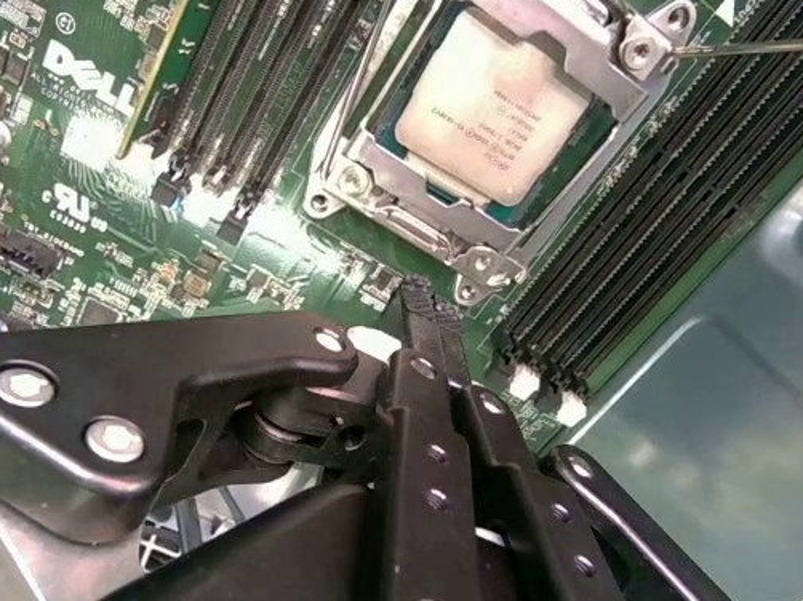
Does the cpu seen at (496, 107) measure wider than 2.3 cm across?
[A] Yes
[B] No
A
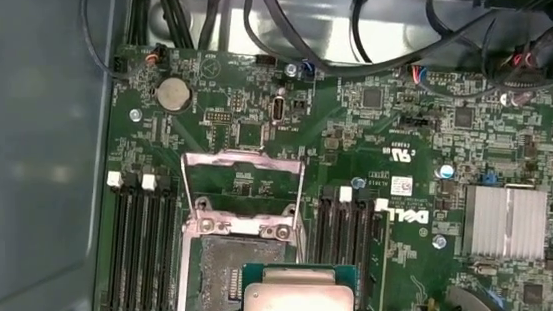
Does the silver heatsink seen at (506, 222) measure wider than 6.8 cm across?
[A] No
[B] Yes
A
